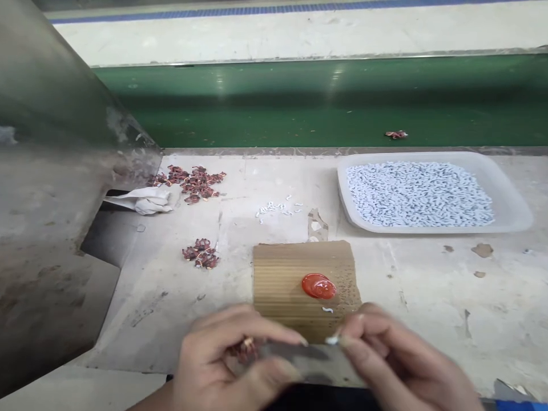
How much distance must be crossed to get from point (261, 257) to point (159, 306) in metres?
0.163

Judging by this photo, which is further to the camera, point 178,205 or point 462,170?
point 462,170

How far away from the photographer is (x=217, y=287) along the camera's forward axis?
23.8 cm

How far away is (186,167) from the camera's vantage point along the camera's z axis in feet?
1.049

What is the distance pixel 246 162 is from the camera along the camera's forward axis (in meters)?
0.334

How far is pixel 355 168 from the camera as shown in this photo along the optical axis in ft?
0.984

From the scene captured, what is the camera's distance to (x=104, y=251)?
0.799ft

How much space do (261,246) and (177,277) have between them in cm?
13.3

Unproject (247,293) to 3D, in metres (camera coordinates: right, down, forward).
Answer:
(-0.036, 0.158, 0.239)

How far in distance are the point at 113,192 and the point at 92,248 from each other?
5.39 inches

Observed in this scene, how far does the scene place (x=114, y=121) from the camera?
20.5 centimetres

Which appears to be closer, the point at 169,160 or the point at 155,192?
the point at 155,192

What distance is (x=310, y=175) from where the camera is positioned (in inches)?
13.20

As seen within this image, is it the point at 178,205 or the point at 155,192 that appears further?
the point at 178,205

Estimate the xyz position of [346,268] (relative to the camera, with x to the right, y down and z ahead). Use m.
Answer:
(0.098, 0.116, 0.265)

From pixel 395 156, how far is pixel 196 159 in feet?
1.087

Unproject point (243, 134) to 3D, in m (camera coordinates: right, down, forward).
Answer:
(-0.267, -0.802, 1.526)

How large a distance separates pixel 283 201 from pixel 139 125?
10.77 inches

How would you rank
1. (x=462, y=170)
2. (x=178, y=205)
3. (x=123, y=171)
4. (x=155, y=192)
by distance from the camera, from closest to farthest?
(x=123, y=171), (x=155, y=192), (x=178, y=205), (x=462, y=170)

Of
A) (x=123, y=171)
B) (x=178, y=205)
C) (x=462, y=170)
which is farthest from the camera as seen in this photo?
(x=462, y=170)

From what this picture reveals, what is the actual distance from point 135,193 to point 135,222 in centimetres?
7.7

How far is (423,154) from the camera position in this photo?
31.7 centimetres

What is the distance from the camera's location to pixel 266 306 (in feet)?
0.757
